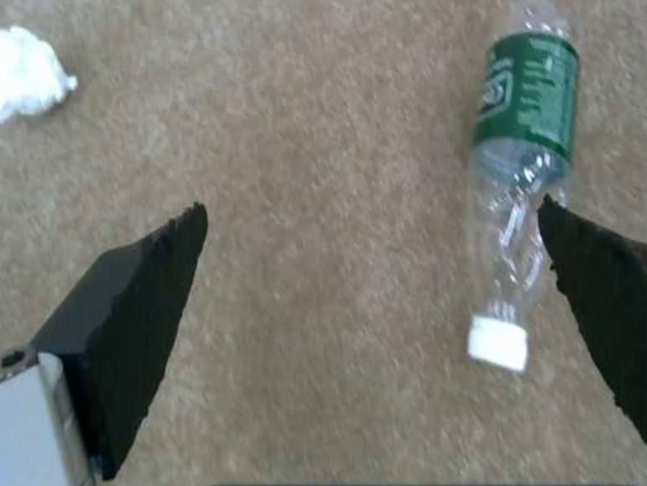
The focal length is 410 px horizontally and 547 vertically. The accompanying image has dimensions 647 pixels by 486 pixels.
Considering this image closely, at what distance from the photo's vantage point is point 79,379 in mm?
74

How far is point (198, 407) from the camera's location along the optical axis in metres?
0.31

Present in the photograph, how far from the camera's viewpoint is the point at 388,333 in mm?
289

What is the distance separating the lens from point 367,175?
0.32 m

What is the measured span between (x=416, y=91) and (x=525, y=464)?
0.703 feet

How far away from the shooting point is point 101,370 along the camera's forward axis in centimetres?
7.7

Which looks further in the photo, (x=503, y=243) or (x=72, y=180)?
(x=72, y=180)

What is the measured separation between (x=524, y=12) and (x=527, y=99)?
47 mm

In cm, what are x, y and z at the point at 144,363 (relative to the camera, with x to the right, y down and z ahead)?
(-4.0, 2.0, 9.3)

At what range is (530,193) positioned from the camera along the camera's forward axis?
9.37 inches

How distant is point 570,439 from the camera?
0.821ft

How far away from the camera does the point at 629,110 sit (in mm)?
283

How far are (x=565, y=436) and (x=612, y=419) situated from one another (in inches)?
1.16

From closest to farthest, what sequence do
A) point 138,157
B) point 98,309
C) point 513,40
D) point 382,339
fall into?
point 98,309 → point 513,40 → point 382,339 → point 138,157

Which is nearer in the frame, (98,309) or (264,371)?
(98,309)

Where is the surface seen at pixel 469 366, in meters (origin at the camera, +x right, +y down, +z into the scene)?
(0.098, 0.062, 0.272)

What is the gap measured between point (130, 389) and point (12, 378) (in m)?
0.02

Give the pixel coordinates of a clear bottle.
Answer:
(522,135)
